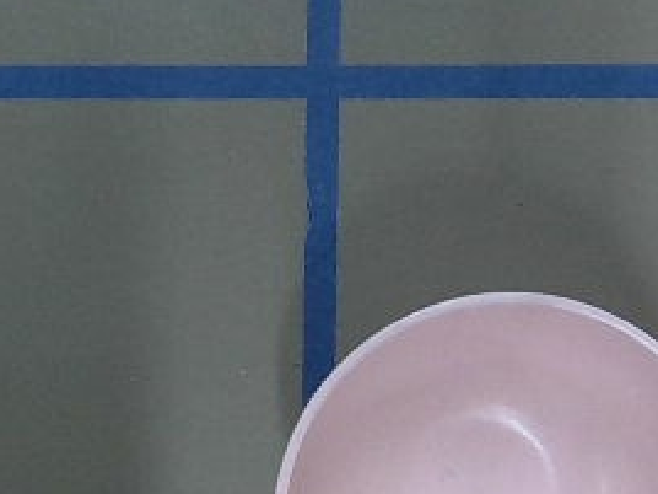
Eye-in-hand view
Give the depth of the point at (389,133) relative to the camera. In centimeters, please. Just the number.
35
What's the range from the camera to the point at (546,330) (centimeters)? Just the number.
31
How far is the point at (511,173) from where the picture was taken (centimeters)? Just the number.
35
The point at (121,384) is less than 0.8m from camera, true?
Yep.
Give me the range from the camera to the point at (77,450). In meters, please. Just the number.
0.34
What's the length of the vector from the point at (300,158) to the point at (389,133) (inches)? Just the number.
1
